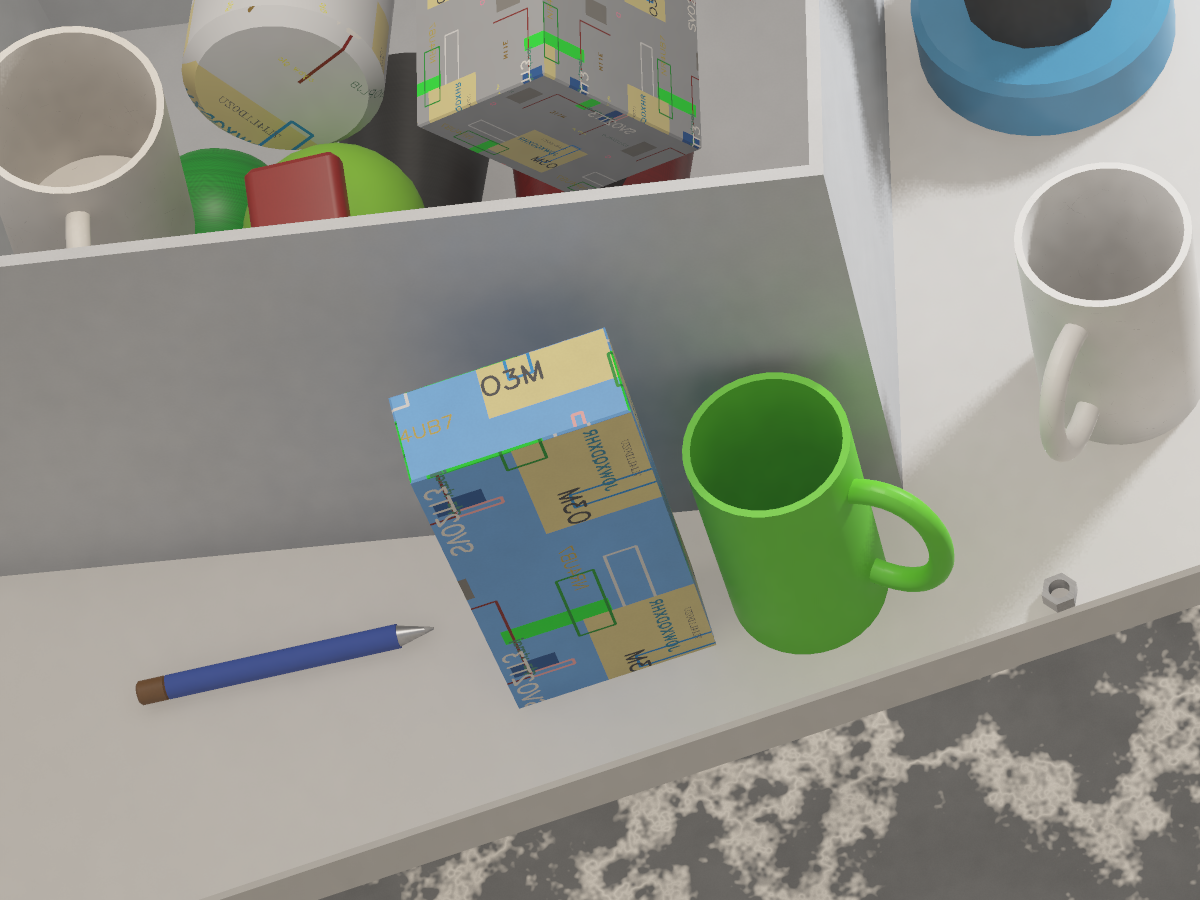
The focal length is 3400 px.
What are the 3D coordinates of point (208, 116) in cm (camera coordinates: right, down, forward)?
(-16.1, -13.7, 139.8)

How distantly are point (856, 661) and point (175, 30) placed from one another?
1.592 ft

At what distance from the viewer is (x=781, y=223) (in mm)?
1242

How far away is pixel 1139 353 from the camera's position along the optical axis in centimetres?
133.4

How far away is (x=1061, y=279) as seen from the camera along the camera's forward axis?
1391 millimetres

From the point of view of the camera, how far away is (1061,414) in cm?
132.0

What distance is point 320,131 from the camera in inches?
55.12

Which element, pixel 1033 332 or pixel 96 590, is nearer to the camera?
pixel 1033 332

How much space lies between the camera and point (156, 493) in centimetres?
140.9

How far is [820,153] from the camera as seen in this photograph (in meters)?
1.222

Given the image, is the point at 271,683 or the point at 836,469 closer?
the point at 836,469

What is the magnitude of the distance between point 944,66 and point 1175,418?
0.640 ft

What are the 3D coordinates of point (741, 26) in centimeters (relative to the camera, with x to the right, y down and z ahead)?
(6.4, -19.2, 154.2)

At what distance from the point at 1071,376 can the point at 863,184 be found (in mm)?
113

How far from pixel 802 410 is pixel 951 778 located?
41.52 inches

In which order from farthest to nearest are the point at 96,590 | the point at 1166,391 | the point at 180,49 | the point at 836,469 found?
the point at 180,49 > the point at 96,590 > the point at 1166,391 > the point at 836,469

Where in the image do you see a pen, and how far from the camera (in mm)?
(277,662), 1405 mm

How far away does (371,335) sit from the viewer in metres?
1.308
